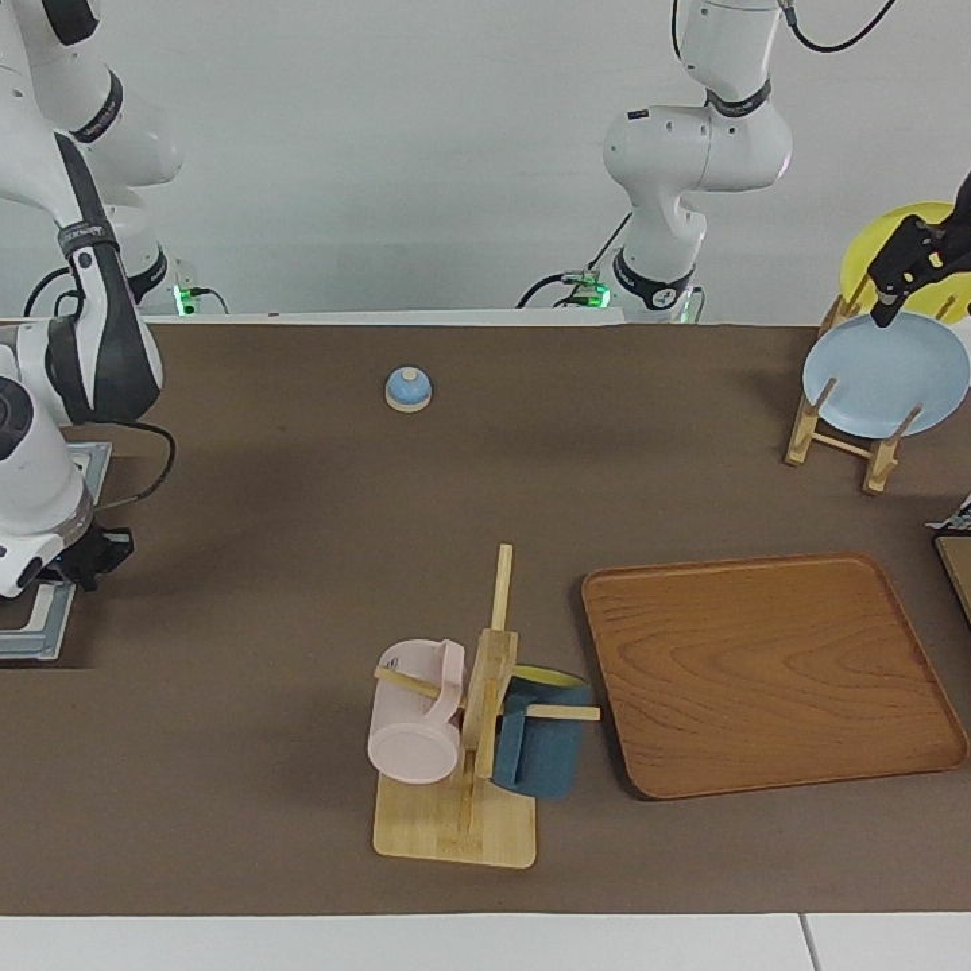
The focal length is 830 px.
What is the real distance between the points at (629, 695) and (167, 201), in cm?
140.6
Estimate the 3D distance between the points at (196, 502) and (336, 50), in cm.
95.5
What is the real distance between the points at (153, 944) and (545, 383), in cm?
83.3
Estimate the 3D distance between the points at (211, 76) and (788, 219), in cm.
127.8
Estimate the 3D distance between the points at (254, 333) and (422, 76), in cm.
69.3
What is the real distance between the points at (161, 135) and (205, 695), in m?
0.716
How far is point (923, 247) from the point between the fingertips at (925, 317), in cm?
11.1
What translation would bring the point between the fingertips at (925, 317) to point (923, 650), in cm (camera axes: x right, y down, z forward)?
13.2, 33.8, 20.8
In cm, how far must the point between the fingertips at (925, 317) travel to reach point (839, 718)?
43.3
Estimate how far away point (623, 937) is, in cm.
77.6
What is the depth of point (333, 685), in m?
0.918
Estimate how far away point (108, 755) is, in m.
0.868
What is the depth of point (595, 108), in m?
1.629
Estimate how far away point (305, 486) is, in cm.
107.5
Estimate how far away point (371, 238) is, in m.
1.863
